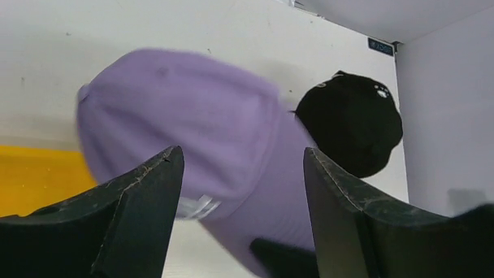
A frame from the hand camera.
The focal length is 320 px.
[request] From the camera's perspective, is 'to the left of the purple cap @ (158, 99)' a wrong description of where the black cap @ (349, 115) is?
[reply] yes
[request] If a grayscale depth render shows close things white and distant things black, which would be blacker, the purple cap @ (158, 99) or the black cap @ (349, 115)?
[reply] the black cap
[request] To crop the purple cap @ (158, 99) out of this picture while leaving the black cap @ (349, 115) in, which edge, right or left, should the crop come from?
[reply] left
